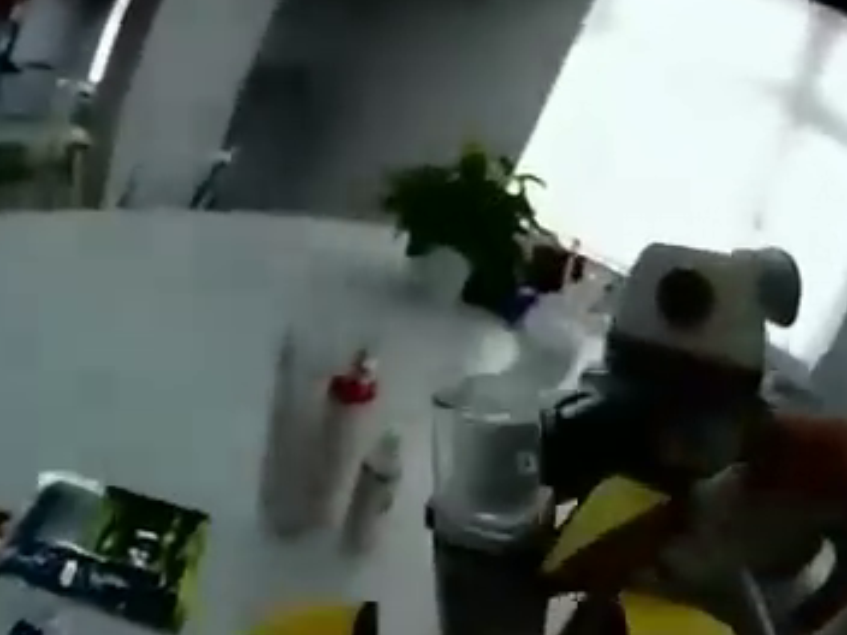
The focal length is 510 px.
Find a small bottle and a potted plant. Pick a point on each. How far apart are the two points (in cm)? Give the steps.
Small bottle: pixel (378, 477), depth ~ 37.0 cm
Potted plant: pixel (463, 208), depth ~ 103.9 cm
Gap in the image plane ~ 44.6 cm
Depth gap = 103.9 - 37.0 = 66.9 cm
Distance = sqrt(gap in the image plane**2 + depth gap**2) = sqrt(44.6**2 + 66.9**2) = 80.4 cm
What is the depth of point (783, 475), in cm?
25.4
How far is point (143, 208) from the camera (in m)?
1.019
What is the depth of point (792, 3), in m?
1.600
